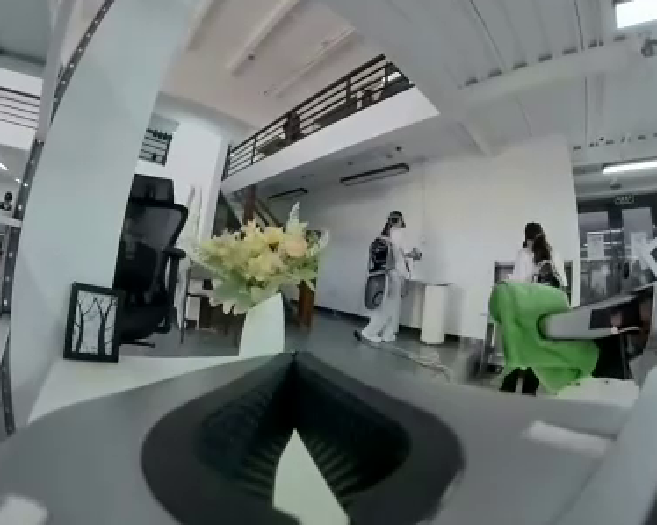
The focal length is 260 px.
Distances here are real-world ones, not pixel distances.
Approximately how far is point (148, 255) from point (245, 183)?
394.7 cm

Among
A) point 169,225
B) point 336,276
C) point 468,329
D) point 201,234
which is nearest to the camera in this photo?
point 169,225

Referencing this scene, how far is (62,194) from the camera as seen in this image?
0.36 meters

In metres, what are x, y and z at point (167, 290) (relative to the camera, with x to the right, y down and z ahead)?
(-0.694, 0.139, 1.034)

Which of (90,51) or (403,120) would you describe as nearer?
(90,51)

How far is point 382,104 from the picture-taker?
8.947ft

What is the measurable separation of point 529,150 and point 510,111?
68.6 centimetres

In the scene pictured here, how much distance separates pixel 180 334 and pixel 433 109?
10.596ft

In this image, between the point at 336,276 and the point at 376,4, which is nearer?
the point at 376,4

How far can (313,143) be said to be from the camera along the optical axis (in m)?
3.52

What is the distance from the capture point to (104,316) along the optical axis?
43.1 cm

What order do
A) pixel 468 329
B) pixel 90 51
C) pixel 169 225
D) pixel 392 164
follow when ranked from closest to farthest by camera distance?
1. pixel 90 51
2. pixel 169 225
3. pixel 468 329
4. pixel 392 164

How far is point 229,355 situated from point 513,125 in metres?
3.75

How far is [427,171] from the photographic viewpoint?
3502 millimetres

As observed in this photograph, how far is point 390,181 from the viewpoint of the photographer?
383.3 centimetres

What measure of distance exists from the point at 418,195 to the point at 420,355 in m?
2.09

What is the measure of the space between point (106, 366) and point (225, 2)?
223.84 inches

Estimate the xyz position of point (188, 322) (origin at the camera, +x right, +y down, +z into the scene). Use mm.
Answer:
(-1338, 615, 2362)

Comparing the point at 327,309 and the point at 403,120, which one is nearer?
the point at 403,120

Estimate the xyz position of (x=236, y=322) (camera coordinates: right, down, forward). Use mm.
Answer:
(-962, 652, 2695)

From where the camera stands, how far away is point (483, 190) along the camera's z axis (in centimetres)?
304.4

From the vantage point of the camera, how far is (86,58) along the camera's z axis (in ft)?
1.10

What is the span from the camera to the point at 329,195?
178.54 inches
